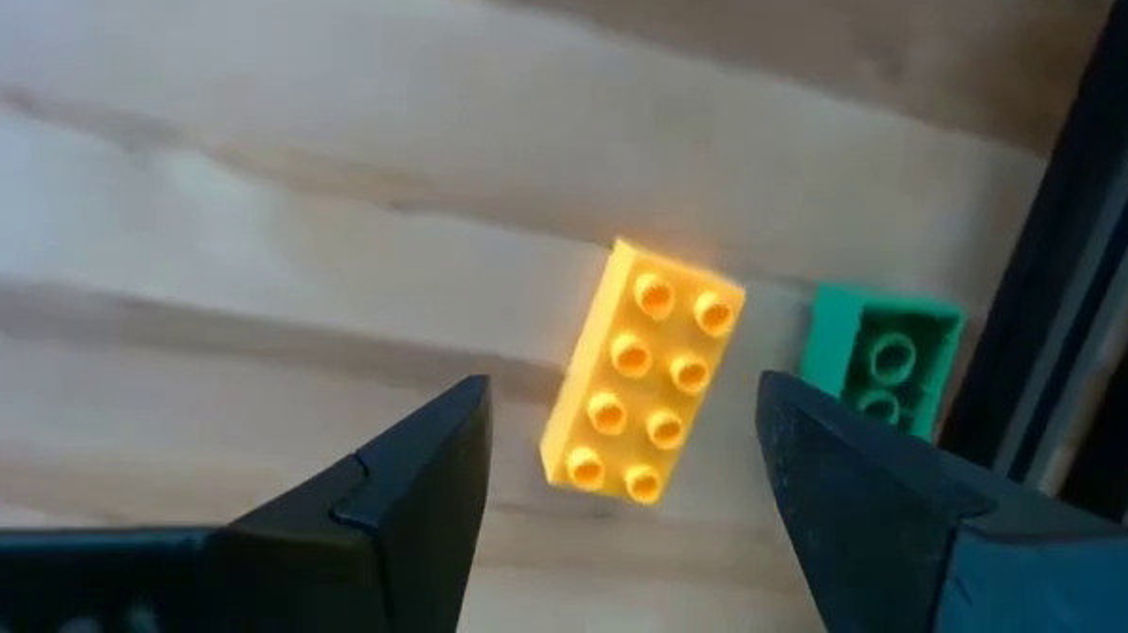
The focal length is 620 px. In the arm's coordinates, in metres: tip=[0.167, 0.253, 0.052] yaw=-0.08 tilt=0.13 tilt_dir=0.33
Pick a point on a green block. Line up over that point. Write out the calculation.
Green block: pixel (879, 356)
Where the gripper would land: (593, 306)
Offset right in the picture ≈ 0.077 m
Offset up in the picture ≈ -0.016 m
Picture right, in the arm's axes = (cos(yaw), sin(yaw)) = (cos(-0.08), sin(-0.08)) = (0.997, -0.080)
Picture up, in the arm's axes = (-sin(yaw), cos(yaw)) = (0.080, 0.997)
Move = offset right · picture right + offset up · picture up = 0.077 · (0.997, -0.080) + (-0.016) · (0.080, 0.997) = (0.075, -0.022) m
New position = tip + move = (0.167, 0.253) + (0.075, -0.022) = (0.242, 0.231) m
Length of the move = √(0.075² + (-0.022)²) = 0.078 m
Already lined up (within 0.02 m)? 0.078 ≥ 0.02, so no
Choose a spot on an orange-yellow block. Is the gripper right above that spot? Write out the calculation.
Orange-yellow block: pixel (641, 371)
Where the gripper would land: (593, 306)
Offset right in the picture ≈ 0.010 m
Offset up in the picture ≈ -0.014 m
Picture right, in the arm's axes = (cos(yaw), sin(yaw)) = (cos(-0.08), sin(-0.08)) = (0.997, -0.080)
Picture up, in the arm's axes = (-sin(yaw), cos(yaw)) = (0.080, 0.997)
Move = offset right · picture right + offset up · picture up = 0.010 · (0.997, -0.080) + (-0.014) · (0.080, 0.997) = (0.009, -0.015) m
New position = tip + move = (0.167, 0.253) + (0.009, -0.015) = (0.176, 0.238) m
Length of the move = √(0.009² + (-0.015)²) = 0.017 m
Lined up (within 0.02 m)? 0.017 < 0.02, so yes
